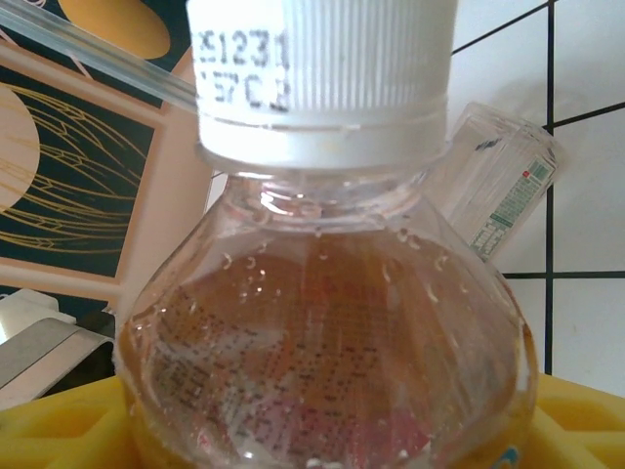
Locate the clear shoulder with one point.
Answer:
(322, 322)

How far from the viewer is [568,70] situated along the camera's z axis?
252 millimetres

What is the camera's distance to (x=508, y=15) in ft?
0.990

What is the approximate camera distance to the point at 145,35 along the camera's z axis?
2.218ft

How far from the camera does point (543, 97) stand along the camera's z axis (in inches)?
10.29

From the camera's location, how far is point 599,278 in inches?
8.26

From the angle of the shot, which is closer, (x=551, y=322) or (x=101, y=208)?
(x=551, y=322)

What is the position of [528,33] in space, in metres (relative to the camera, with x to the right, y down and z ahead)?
(0.160, -0.152, 0.283)

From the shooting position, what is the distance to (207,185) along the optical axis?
768 millimetres

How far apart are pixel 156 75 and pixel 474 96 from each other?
0.668 m

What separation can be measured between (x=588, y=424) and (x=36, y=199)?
780 mm

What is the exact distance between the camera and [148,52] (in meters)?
0.719

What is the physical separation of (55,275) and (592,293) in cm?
73.6

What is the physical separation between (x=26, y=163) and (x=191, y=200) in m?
0.284

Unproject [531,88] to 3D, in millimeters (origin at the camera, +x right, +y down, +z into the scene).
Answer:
(155, -106, 270)

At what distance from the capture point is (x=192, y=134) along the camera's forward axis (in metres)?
0.823

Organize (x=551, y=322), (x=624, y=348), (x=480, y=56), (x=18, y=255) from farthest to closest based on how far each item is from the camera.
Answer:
(x=18, y=255) > (x=480, y=56) > (x=551, y=322) > (x=624, y=348)

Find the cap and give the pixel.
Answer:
(322, 68)

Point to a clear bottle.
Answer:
(498, 186)

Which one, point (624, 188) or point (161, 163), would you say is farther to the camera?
point (161, 163)
